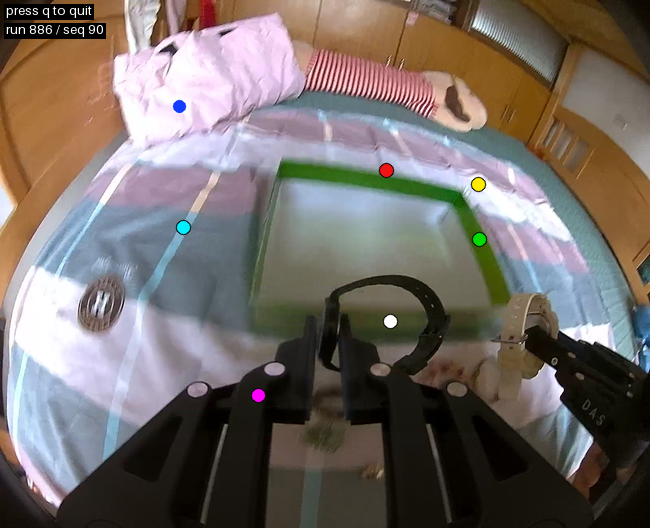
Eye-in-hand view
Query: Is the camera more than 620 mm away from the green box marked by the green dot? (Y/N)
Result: N
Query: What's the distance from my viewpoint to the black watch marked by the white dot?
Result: ~222 mm
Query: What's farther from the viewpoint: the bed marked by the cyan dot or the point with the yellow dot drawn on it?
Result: the point with the yellow dot drawn on it
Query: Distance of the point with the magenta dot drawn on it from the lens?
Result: ~64 mm
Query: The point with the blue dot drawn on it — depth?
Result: ~410 mm
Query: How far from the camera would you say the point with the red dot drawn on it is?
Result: ~465 mm
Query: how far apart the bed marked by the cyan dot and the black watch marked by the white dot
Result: ~287 mm
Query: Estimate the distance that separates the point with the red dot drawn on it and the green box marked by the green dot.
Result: ~245 mm
